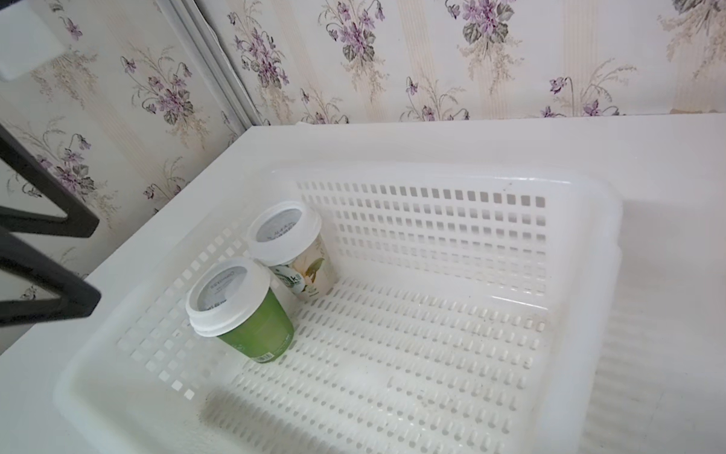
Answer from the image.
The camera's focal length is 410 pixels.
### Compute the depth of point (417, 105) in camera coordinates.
659 mm.

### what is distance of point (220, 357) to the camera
392 mm.

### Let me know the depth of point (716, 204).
329 mm.

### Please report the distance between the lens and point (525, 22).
507 mm.

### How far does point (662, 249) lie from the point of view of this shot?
317 mm.

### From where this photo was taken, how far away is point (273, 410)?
346 mm.

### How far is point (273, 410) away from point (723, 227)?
404 mm.

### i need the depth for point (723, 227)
310 mm.

